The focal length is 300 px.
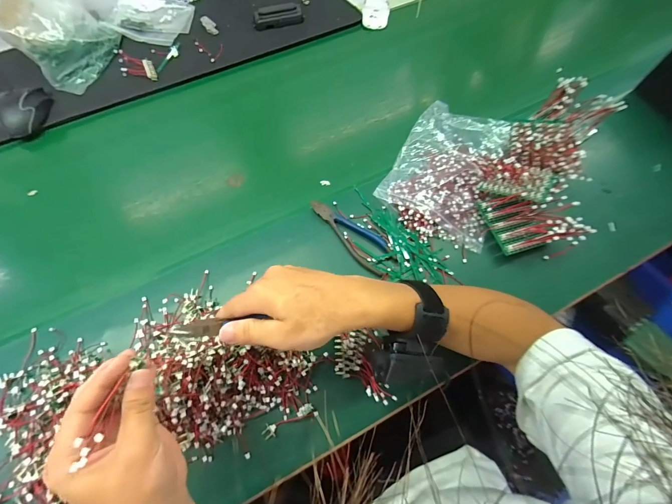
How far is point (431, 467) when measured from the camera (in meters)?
0.467

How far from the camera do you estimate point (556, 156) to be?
1.491ft

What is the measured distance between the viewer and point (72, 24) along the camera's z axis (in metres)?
0.609

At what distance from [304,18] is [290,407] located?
78.1 centimetres

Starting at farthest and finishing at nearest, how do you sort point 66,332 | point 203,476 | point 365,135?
point 365,135
point 66,332
point 203,476

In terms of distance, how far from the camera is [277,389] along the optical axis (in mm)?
359

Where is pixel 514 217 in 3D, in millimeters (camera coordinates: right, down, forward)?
(247, -47, 420)

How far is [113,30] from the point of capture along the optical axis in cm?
65.8

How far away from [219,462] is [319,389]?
0.133m

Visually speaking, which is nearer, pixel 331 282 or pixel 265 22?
pixel 331 282

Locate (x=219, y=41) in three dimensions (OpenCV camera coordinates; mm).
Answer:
(-253, -457, 660)

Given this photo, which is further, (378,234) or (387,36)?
(387,36)

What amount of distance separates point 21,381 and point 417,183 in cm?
57.8

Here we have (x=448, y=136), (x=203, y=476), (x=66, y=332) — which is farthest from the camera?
(x=448, y=136)

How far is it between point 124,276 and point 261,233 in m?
0.816

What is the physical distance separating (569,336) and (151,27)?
3.167 ft

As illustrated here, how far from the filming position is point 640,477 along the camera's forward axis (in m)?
0.206

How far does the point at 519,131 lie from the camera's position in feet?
1.515

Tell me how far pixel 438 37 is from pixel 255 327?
2.496ft

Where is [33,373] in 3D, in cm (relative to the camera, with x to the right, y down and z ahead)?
(-37.0, 14.9, 37.4)

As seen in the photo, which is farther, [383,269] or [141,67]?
[141,67]

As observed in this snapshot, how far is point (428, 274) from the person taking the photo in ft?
1.385

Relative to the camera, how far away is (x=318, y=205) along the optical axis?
0.459 meters
